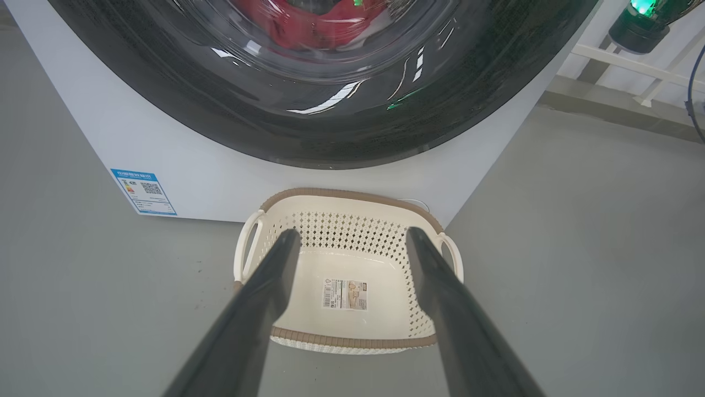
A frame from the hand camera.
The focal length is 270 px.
Query: what is distance of the washing machine at pixel (220,188) to the camera
Report lengths in inches.
Result: I'd say 16.9 in.
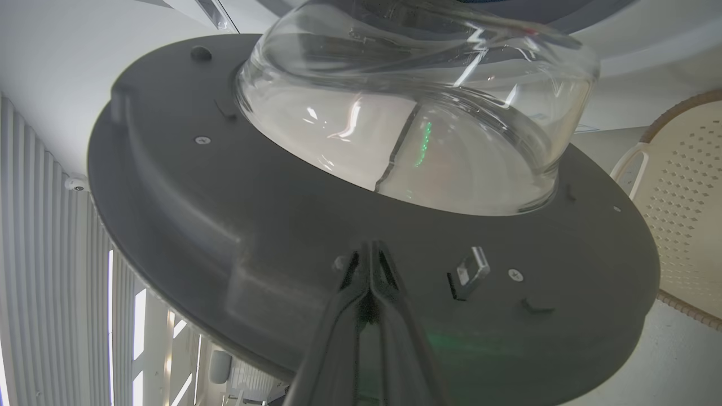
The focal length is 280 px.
Query: what is distance of pixel (661,314) to the camera
Report lengths in inches.
Result: I'd say 15.8 in.
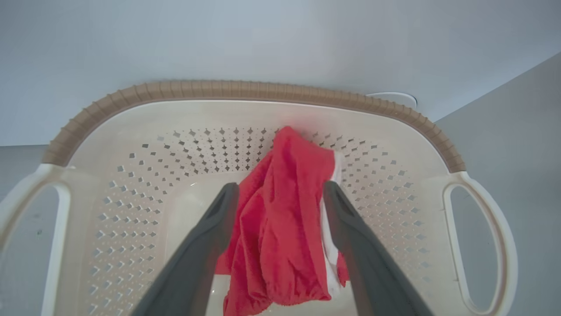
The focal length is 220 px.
Query: what is distance of pixel (156,159) to the camera
Report lengths in inches.
Result: I'd say 7.8 in.
